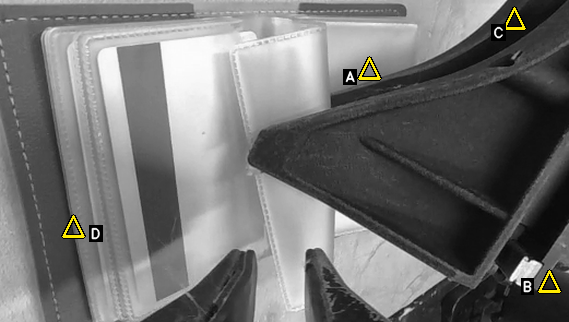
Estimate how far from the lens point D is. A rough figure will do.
143 millimetres
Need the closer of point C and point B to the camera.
point C
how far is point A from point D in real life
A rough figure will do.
122 millimetres
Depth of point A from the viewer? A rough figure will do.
188 millimetres
